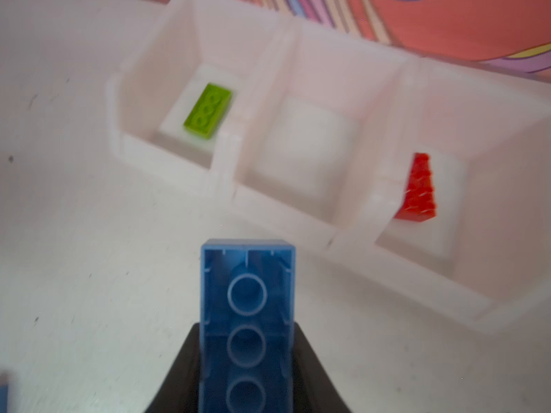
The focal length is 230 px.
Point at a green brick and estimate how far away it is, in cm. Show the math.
Position in the image: (207, 111)
Edge pixels: (194, 135), (222, 86)
Apparent span = √((222 - 194)² + (135 - 86)²) = 56 px
Actual span ≈ 6.9 cm
Distance from the camera = focal length · actual span / apparent span = 230 · 6.9 / 56 = 28.3 cm
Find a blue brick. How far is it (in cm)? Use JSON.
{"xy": [247, 285], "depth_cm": 8.1}
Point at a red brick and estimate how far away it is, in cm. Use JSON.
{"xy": [418, 188], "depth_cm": 22.7}
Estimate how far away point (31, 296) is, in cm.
22.3
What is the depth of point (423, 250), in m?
0.228
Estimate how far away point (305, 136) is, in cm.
27.0
